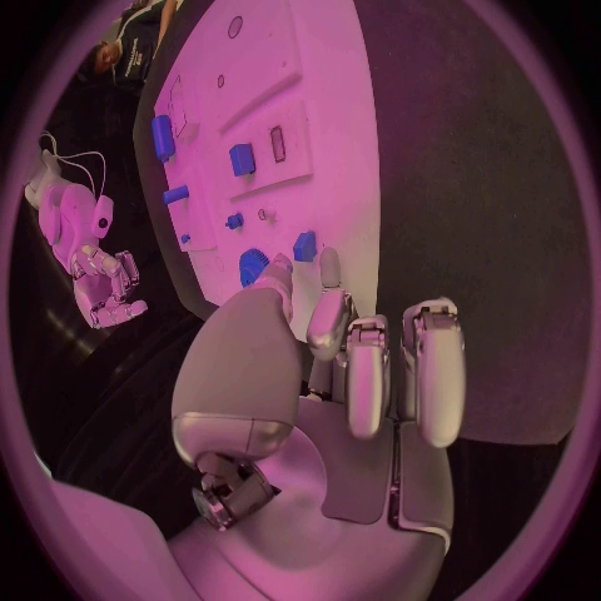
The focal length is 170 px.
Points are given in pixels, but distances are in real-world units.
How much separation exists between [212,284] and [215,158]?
0.682ft

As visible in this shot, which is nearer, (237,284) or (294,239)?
(294,239)

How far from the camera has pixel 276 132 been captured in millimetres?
119

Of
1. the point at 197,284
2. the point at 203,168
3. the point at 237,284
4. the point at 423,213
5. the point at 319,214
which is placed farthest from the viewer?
the point at 197,284

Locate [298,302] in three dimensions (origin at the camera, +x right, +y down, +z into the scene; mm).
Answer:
(-7, 2, 209)

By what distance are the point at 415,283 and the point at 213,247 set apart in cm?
27.7

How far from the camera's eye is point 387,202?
0.114 metres

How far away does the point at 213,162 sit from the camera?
0.175m

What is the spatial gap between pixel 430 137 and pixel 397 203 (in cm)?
4.8

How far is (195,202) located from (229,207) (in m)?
0.076

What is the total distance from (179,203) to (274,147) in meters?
0.232

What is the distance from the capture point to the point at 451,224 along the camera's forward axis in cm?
9.4

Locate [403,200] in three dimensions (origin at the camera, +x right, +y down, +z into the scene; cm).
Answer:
(7.5, -6.0, 10.7)

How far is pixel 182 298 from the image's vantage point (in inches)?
20.70

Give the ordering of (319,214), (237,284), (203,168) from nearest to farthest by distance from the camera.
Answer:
1. (319,214)
2. (203,168)
3. (237,284)

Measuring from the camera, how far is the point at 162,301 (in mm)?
873

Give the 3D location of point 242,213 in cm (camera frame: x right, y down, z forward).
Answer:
(-7.7, -8.7, 19.5)

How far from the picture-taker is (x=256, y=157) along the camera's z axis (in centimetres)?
14.1

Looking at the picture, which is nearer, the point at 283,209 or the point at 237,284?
the point at 283,209

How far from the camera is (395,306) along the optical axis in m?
0.147

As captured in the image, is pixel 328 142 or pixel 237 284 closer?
pixel 328 142

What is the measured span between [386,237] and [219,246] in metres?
0.238

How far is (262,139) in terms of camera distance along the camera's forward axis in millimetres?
129
